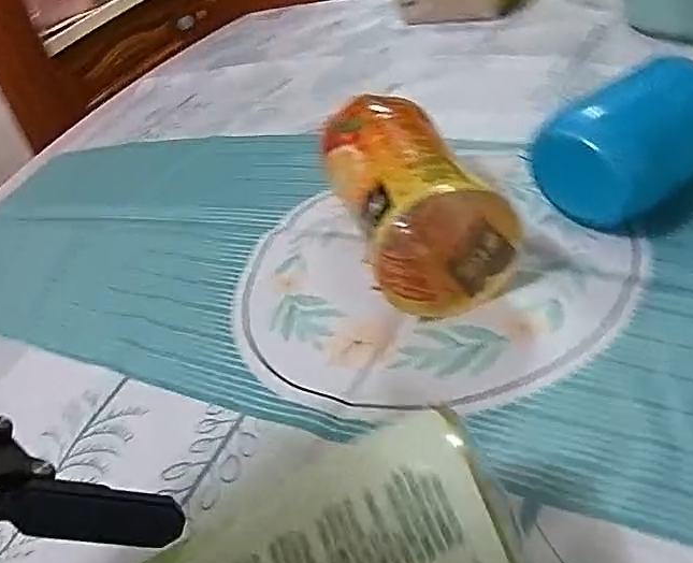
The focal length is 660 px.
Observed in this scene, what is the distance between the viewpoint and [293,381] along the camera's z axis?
0.900 feet

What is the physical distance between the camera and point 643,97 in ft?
0.92

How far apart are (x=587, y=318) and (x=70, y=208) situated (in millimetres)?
421

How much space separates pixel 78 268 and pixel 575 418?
1.102ft

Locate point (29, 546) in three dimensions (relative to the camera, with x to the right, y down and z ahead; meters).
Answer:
(-0.143, 0.105, 0.247)

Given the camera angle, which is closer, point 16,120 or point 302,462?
point 302,462

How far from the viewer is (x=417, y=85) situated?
1.603ft

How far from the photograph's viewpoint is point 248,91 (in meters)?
0.58

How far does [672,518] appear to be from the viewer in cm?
17.9

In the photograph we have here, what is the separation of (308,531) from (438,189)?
0.471 feet

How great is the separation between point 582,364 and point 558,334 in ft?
0.06

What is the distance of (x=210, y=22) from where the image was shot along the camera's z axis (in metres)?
1.75

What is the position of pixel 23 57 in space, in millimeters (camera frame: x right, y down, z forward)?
(-698, -519, 1250)

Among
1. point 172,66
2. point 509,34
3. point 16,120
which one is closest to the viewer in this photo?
point 509,34

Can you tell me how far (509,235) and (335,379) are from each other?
93 millimetres

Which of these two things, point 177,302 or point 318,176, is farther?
point 318,176

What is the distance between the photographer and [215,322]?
12.76 inches

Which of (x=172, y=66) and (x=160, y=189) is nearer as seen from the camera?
(x=160, y=189)

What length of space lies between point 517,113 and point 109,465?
12.59 inches

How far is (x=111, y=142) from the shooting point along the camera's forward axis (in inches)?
23.77

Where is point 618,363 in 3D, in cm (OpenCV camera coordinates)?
(10.3, 2.9, 23.3)

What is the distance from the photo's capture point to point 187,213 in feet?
1.40

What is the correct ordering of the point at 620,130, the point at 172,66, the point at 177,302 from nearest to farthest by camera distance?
1. the point at 620,130
2. the point at 177,302
3. the point at 172,66
